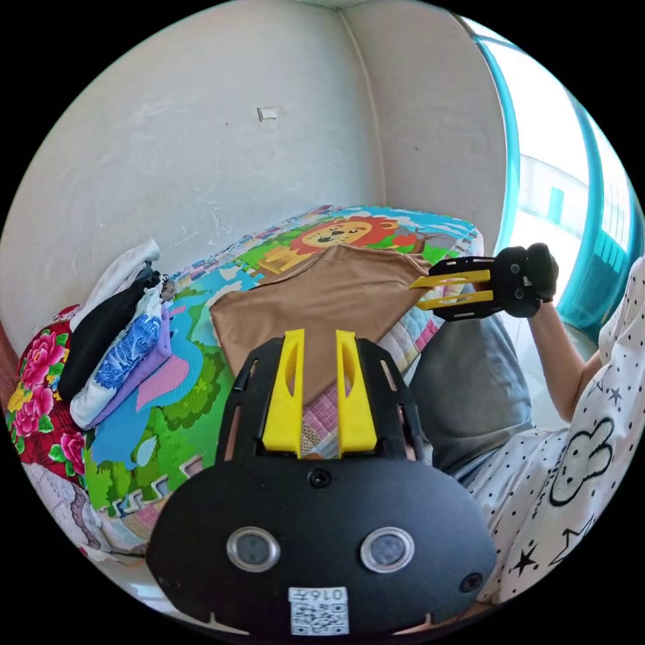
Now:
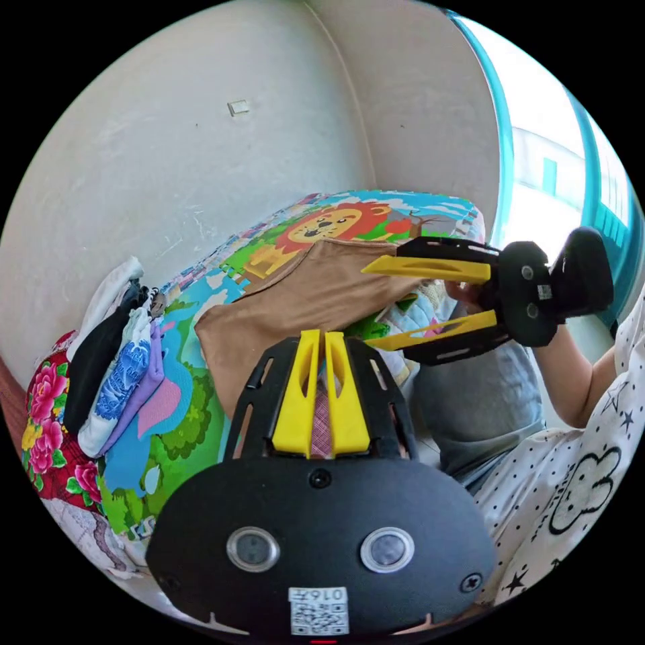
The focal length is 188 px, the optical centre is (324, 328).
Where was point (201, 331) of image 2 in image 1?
[216, 313]
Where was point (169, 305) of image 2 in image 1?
[179, 292]
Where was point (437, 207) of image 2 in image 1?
[440, 226]
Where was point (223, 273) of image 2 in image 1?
[237, 267]
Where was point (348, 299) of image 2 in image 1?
[358, 293]
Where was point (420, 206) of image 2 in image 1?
[426, 224]
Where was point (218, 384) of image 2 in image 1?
[230, 359]
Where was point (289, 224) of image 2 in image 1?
[302, 229]
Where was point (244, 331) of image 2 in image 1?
[261, 314]
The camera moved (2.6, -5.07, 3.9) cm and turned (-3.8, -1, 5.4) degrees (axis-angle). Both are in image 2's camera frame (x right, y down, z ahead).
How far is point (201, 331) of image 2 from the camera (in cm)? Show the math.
Same point in image 1: (216, 313)
Lens distortion: too large to triangulate
Estimated depth: about 40.2 cm
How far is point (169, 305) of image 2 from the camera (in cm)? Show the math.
Same point in image 1: (179, 292)
Lens distortion: too large to triangulate
Estimated depth: about 70.7 cm
